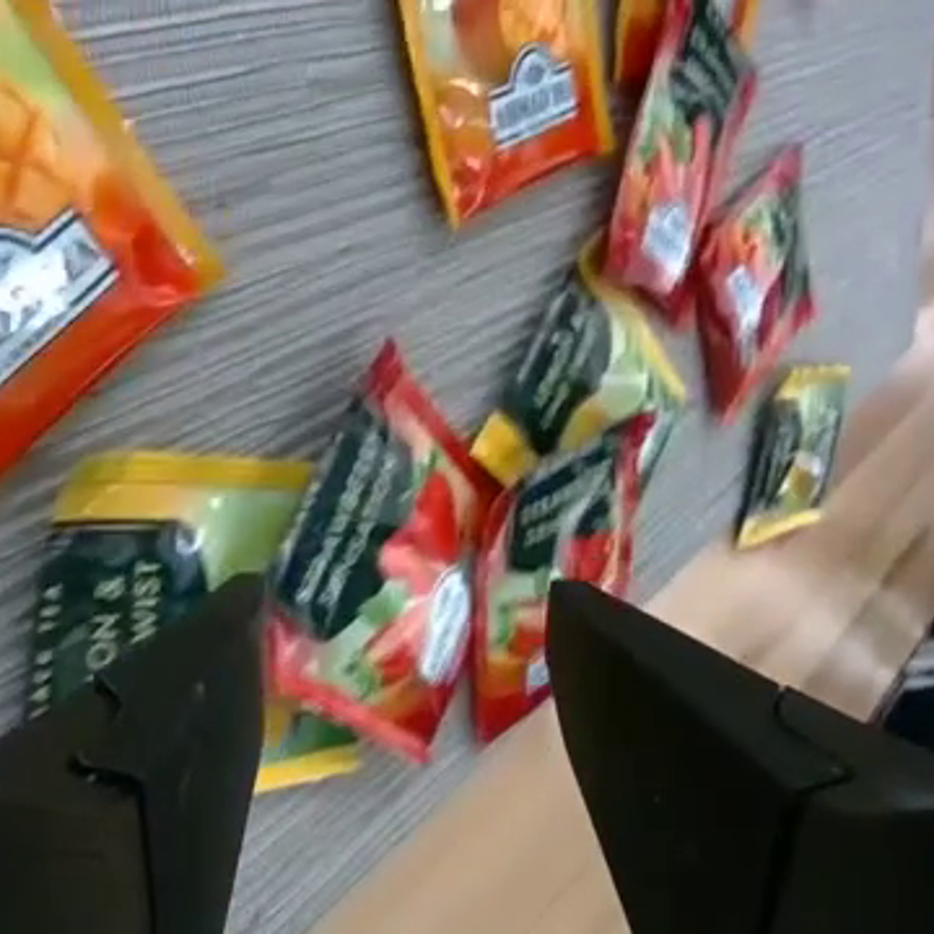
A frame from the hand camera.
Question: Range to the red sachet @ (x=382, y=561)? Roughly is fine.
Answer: 0.17 metres

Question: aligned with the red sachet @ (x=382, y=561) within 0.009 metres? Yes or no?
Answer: no

